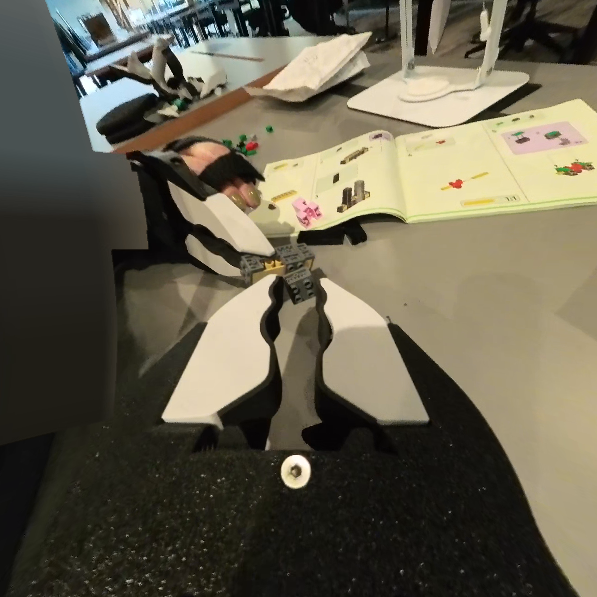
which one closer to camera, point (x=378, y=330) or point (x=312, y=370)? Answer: Point (x=378, y=330) is closest.
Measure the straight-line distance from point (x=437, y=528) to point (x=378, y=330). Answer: It comes to 5.6 centimeters.
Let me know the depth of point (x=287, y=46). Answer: 74.3 centimeters from the camera.
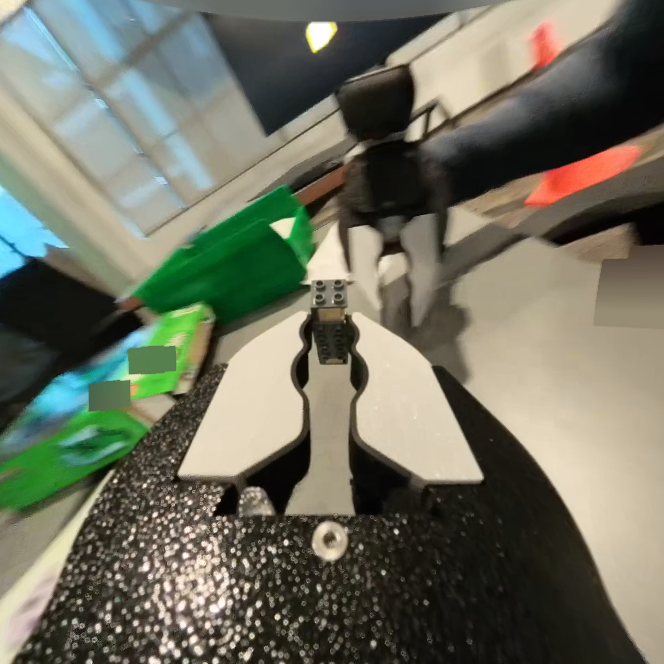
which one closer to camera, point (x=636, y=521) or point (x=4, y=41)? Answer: Point (x=636, y=521) is closest.
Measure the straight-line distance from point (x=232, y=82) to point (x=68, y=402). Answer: It comes to 398.1 centimeters.
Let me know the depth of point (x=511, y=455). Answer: 6.9 centimeters from the camera.
